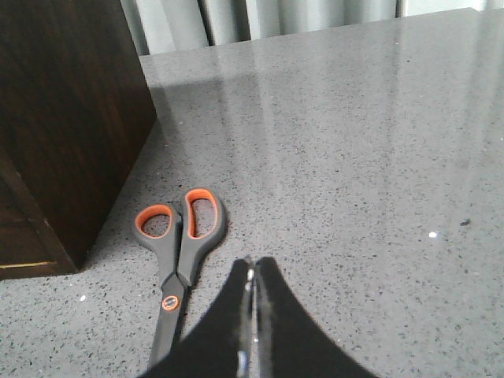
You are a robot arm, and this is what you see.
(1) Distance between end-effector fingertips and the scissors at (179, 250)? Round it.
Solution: 0.19 metres
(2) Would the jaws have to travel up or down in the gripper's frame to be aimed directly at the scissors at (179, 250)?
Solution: down
